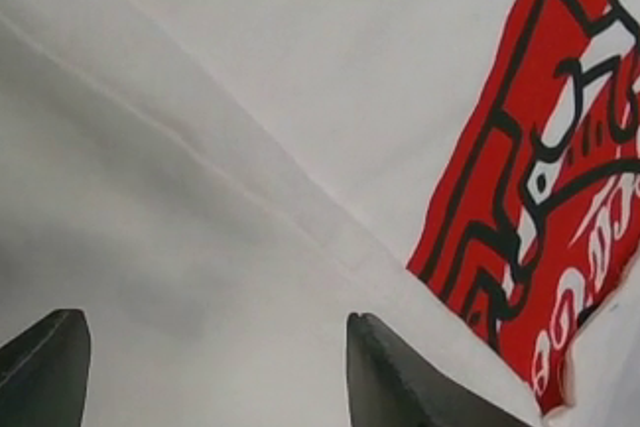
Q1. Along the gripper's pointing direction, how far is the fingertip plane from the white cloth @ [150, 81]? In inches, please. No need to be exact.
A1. 2 in.

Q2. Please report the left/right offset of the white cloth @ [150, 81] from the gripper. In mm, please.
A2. 16 mm to the left.

